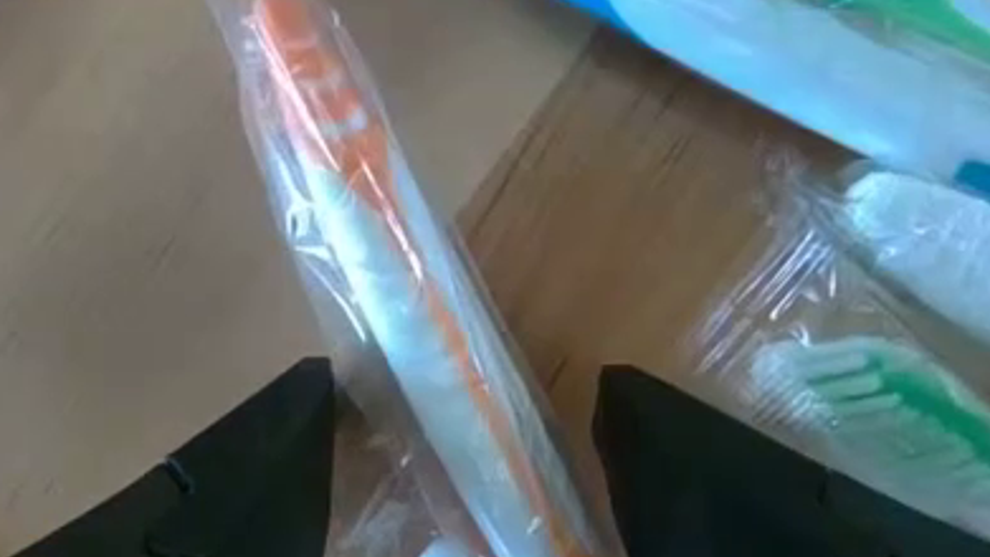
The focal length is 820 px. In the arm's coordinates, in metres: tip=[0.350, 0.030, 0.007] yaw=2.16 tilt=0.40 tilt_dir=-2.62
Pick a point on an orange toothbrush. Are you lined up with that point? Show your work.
Orange toothbrush: pixel (426, 353)
Going straight down, the gripper lands at: (468, 410)
Offset right in the image ≈ -0.006 m
Offset up in the image ≈ 0.007 m
Image right, in the arm's axes = (cos(yaw), sin(yaw)) = (cos(2.16), sin(2.16)) = (-0.556, 0.831)
Image up, in the arm's axes = (-sin(yaw), cos(yaw)) = (-0.831, -0.556)
Move = offset right · image right + offset up · image up = -0.006 · (-0.556, 0.831) + 0.007 · (-0.831, -0.556) = (-0.002, -0.009) m
Goal = tip + move = (0.350, 0.030) + (-0.002, -0.009) = (0.348, 0.021) m
Length of the move = √((-0.002)² + (-0.009)²) = 0.009 m
Lined up (within 0.02 m)? 0.009 < 0.02, so yes
